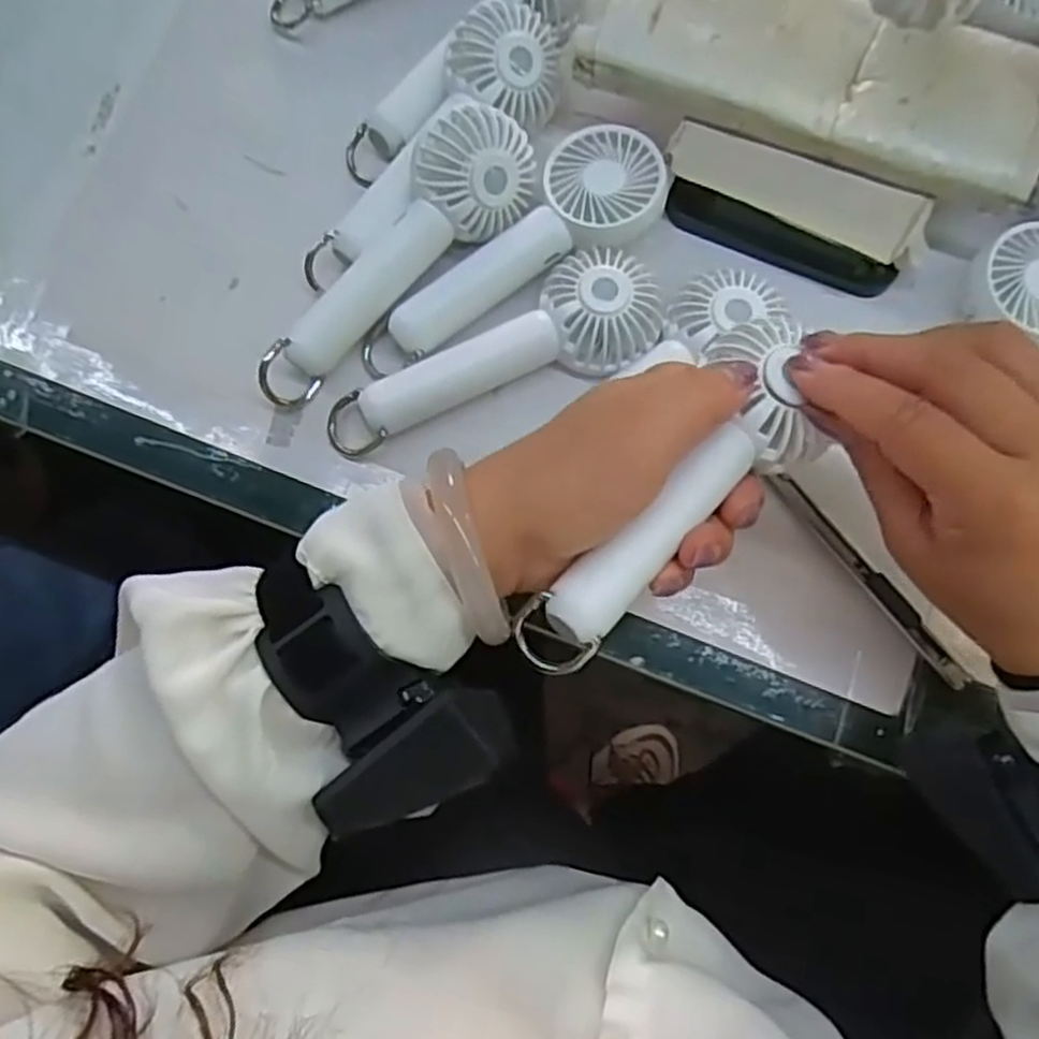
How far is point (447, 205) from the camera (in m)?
0.359
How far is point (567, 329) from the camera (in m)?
0.354
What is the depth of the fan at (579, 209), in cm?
37.9
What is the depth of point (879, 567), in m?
0.356
